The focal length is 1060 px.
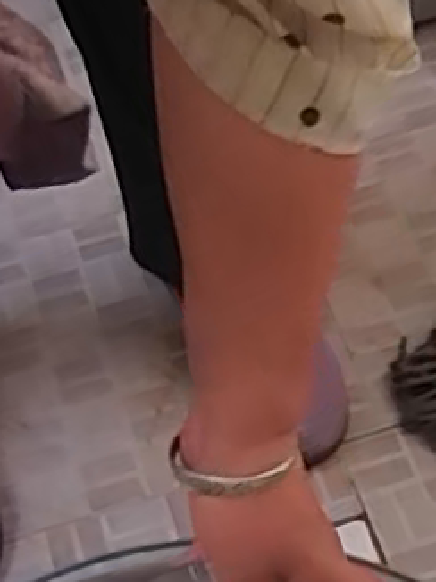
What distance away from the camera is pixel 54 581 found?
803 mm

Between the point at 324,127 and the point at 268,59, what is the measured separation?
3.3cm

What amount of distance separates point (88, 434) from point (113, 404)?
0.116ft

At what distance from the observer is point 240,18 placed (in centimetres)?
37.3

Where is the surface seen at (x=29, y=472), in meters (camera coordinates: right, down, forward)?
(-0.157, 0.151, 0.868)

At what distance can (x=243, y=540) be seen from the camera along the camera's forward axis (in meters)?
0.465

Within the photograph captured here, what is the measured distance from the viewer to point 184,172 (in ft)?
1.422

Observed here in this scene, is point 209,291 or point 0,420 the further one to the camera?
point 0,420

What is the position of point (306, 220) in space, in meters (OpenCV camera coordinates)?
(0.033, -0.026, 0.400)

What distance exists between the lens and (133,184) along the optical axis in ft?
2.986

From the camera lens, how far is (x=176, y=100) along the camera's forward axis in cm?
41.8

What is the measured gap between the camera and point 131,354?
37.00 inches

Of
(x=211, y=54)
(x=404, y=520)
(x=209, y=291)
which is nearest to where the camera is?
(x=211, y=54)

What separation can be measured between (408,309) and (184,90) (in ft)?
1.865

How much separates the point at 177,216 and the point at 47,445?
1.581 ft

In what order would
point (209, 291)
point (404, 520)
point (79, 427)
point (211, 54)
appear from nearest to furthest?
point (211, 54)
point (209, 291)
point (404, 520)
point (79, 427)

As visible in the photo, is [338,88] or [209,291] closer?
[338,88]

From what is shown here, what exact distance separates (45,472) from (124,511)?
8.0 centimetres

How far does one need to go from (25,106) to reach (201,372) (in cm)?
15.1

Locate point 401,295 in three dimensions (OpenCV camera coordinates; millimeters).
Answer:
(163, 4, 950)

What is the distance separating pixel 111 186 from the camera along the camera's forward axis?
1.027 metres

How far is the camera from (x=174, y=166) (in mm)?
438

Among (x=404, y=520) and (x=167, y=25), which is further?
(x=404, y=520)
